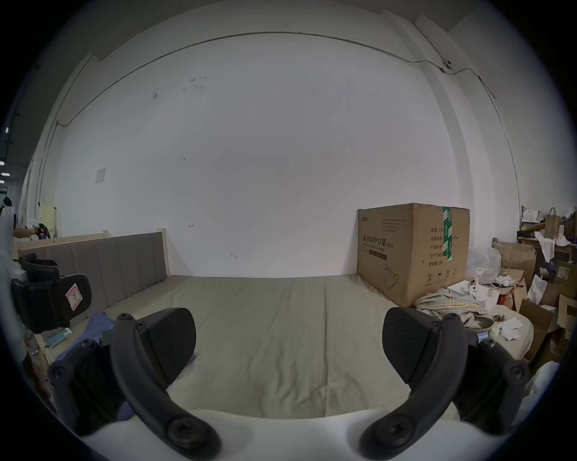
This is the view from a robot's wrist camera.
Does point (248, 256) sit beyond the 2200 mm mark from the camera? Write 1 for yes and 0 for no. 0
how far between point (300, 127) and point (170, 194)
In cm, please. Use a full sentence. The distance separating point (300, 127) and point (170, 194) is roughly 114.8 cm.
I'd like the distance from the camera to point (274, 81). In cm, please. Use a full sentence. Point (274, 81) has a depth from the camera of 110.4 cm.
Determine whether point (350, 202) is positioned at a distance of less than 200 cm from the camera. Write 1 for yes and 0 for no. 1
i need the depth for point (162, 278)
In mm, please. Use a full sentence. Point (162, 278) is at a depth of 1043 mm.
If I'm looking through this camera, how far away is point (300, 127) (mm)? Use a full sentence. The camera is separated from point (300, 127) by 1150 mm.
